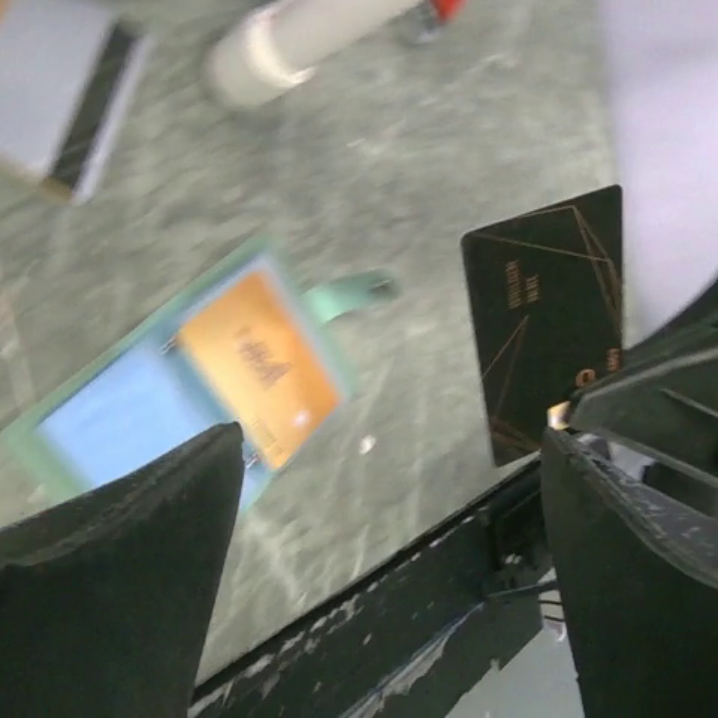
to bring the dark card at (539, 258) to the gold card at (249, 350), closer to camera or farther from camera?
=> Farther.
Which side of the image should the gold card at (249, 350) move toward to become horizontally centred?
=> Right.
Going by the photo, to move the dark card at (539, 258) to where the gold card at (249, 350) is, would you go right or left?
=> Left.
